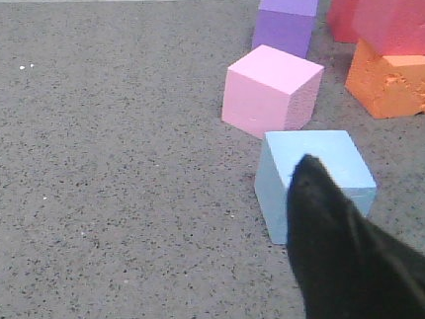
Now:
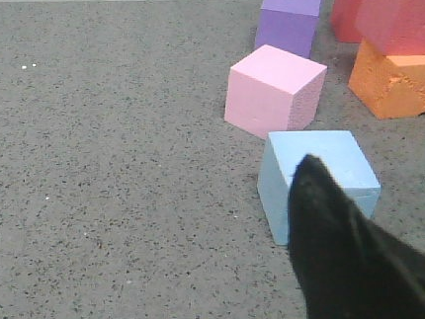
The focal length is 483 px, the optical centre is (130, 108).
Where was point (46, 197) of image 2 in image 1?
[44, 196]
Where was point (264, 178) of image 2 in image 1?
[261, 177]
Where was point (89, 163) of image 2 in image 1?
[86, 163]
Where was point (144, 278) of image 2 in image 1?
[141, 277]
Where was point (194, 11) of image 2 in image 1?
[191, 11]
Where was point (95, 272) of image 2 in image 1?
[92, 271]
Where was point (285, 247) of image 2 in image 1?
[282, 246]
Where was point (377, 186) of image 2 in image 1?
[373, 185]
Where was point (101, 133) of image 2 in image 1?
[98, 133]
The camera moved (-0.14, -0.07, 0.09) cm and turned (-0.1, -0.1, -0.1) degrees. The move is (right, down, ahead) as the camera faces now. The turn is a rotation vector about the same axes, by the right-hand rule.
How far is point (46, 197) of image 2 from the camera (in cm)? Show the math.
Match in image 1: (44, 196)
Lens distortion: small
Corrected for the turn = (44, 196) rotated by (0.1, 0.1, 0.1) degrees = (45, 195)
Disparity in y = 195 - 197 = -2 px, too small to triangulate
Depth ≈ 38.9 cm
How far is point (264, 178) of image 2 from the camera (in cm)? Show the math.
Match in image 1: (261, 177)
Lens distortion: small
Corrected for the turn = (261, 177) rotated by (0.1, 0.1, 0.1) degrees = (262, 176)
Disparity in x = 262 - 264 = -2 px, too small to triangulate
Depth ≈ 37.2 cm
